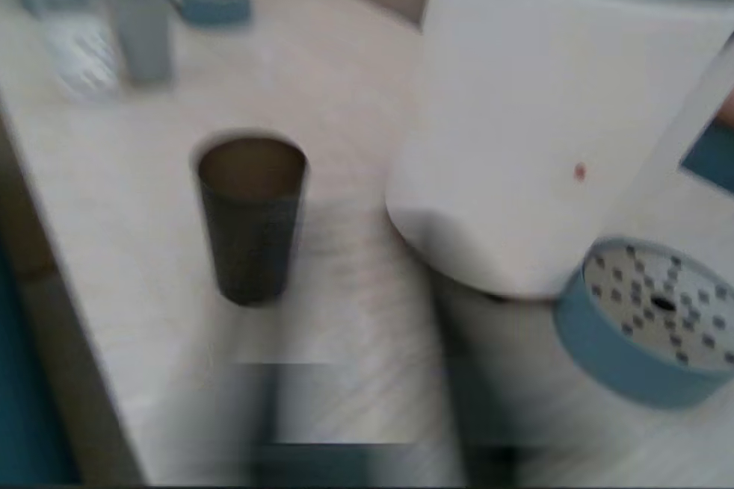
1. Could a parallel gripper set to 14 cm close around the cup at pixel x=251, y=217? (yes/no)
Yes
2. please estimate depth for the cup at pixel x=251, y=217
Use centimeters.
30.9
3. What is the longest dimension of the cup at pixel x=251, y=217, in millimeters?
129
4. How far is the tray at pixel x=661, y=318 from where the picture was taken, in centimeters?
34.5
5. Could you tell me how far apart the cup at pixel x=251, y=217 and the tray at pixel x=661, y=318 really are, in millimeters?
300
